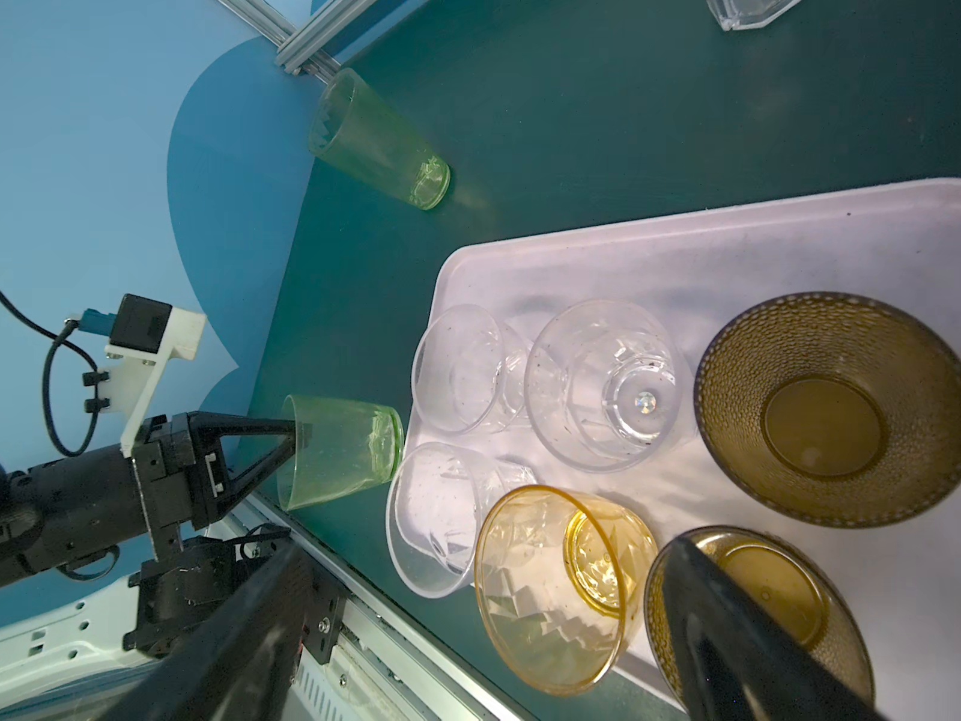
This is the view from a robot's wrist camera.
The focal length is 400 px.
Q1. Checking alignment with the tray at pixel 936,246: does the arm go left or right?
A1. right

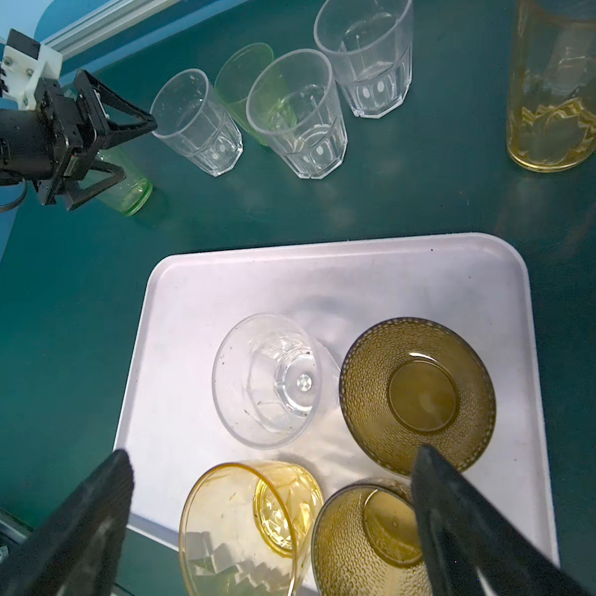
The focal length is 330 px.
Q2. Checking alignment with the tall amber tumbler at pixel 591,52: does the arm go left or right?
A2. right

